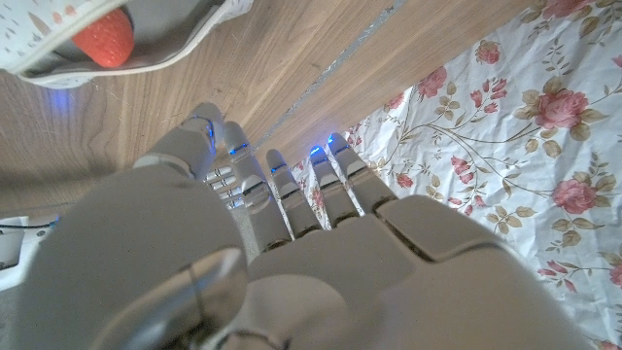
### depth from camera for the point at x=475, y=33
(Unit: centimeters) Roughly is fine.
39 centimeters.

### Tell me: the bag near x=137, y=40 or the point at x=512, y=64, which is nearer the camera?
The bag near x=137, y=40.

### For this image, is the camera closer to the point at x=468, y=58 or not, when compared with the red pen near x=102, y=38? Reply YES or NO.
NO.

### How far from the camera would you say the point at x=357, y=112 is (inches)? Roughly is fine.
22 inches.

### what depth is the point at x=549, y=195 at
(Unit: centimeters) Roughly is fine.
36 centimeters.

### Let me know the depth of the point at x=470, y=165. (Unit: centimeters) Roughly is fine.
44 centimeters.

